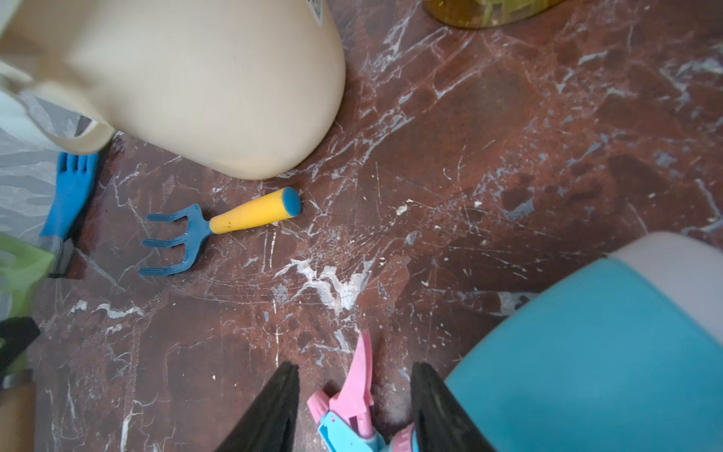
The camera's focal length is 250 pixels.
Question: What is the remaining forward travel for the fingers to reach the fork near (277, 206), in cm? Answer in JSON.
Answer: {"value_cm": 14.0}

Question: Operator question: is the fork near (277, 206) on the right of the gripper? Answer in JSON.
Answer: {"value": false}

